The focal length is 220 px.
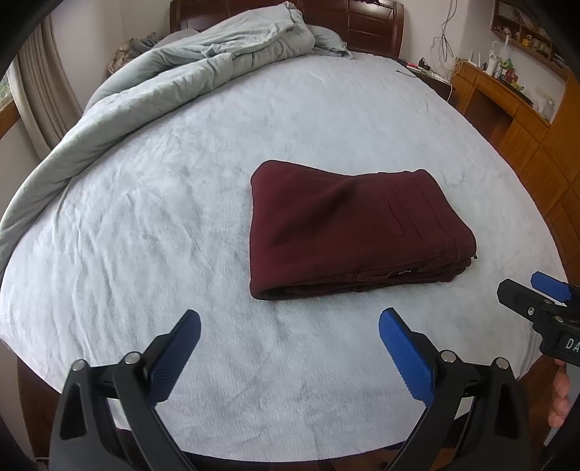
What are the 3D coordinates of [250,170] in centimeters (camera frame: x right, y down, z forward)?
(-7.1, -14.1, 39.3)

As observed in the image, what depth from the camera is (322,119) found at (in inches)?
20.21

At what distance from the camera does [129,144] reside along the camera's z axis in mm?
459

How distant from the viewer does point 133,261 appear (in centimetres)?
26.9

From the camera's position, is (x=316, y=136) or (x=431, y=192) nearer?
(x=431, y=192)

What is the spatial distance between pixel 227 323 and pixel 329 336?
0.113 metres

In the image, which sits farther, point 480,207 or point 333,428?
point 480,207

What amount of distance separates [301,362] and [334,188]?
0.708 ft

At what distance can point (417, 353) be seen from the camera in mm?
71

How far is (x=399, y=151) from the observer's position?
443 millimetres

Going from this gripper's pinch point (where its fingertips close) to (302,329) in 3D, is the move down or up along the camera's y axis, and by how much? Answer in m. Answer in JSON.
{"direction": "down", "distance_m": 0.055}

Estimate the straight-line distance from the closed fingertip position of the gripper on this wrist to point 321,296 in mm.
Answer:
132

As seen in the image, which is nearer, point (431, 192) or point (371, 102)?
point (431, 192)

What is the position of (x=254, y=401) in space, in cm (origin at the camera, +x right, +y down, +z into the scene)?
(-3.6, 16.0, 19.2)

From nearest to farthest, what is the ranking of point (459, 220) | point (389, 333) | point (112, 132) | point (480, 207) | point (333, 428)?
point (389, 333), point (333, 428), point (459, 220), point (480, 207), point (112, 132)

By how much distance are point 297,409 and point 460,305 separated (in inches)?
10.05

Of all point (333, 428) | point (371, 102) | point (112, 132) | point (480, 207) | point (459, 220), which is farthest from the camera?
point (371, 102)

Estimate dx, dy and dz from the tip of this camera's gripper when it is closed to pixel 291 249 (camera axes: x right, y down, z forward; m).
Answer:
(0.003, -0.032, 0.097)

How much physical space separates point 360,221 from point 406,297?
116mm

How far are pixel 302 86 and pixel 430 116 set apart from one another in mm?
475

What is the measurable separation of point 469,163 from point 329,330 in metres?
0.593

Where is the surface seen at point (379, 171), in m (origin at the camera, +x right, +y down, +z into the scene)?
(0.177, -0.149, 0.400)

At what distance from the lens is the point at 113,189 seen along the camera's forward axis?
0.361 meters

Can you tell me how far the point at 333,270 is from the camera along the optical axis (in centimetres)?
20.9

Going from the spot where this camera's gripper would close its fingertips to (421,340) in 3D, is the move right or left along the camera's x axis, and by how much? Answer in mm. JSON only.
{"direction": "right", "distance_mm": 57}

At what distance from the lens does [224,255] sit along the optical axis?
28.4 centimetres

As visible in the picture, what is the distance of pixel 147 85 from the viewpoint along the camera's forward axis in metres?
0.516
